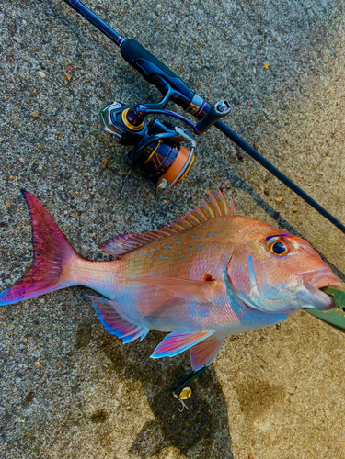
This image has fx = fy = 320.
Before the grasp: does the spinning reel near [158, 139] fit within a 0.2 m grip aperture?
Yes.
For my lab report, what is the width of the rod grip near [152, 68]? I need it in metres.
0.028 m.
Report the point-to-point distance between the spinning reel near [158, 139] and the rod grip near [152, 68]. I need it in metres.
0.089 m.
